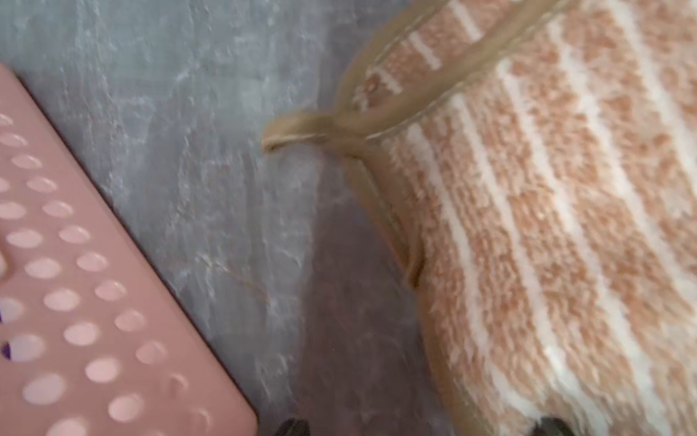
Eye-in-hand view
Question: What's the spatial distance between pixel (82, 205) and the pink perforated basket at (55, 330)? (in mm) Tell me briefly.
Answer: About 67 mm apart.

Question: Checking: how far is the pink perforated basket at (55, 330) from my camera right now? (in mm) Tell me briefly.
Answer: Roughly 141 mm from the viewpoint.

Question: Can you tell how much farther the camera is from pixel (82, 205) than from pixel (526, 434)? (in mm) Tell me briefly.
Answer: Pixel (82, 205) is 104 mm farther back.

